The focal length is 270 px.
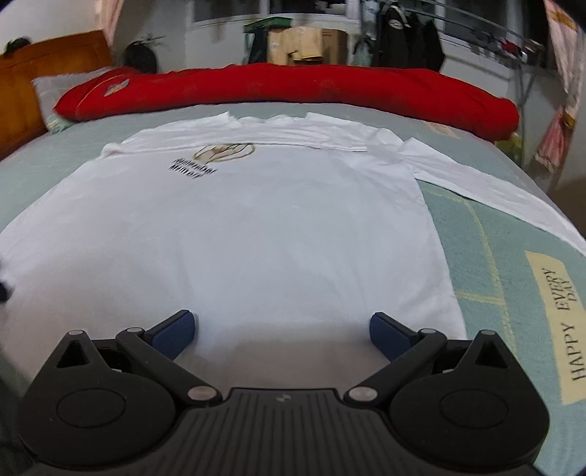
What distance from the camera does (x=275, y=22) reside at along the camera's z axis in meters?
1.31

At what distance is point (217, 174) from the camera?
275 millimetres

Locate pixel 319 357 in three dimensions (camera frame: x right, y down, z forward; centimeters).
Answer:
(1.8, 5.2, 12.8)

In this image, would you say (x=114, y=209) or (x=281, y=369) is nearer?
(x=281, y=369)

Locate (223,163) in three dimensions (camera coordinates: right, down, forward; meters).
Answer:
(-0.069, -0.103, 0.297)

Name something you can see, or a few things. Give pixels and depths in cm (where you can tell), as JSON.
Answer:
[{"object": "T-shirt", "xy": [256, 227], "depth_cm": 20.6}, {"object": "lettered label", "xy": [557, 322]}, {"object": "long red bolster", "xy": [293, 88], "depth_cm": 63.6}, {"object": "wooden headboard", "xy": [22, 84]}]

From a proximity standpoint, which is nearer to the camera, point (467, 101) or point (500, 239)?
point (500, 239)

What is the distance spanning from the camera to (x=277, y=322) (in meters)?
0.14

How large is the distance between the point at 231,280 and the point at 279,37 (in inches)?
75.30

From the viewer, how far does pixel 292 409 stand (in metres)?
0.05

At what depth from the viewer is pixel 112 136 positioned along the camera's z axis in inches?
20.24

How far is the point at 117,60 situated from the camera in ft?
4.18

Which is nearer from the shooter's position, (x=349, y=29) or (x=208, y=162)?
(x=208, y=162)

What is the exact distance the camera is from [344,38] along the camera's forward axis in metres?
1.46

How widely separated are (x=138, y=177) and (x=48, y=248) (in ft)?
0.46

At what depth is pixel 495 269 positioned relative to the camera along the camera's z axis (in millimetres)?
176

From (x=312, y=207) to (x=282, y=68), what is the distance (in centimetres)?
65.0

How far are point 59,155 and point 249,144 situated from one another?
0.50 m
